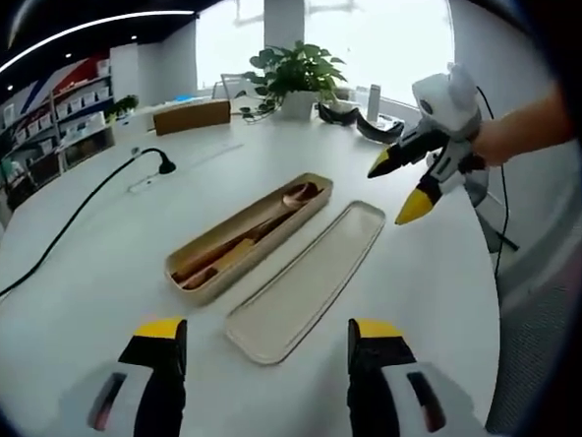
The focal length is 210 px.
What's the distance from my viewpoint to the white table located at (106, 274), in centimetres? about 15.6 centimetres
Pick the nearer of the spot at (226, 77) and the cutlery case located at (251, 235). the cutlery case located at (251, 235)
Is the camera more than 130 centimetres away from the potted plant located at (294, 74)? no
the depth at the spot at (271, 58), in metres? about 0.678 metres
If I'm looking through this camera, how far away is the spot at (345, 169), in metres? about 0.395 metres
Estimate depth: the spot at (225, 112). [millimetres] about 696 millimetres
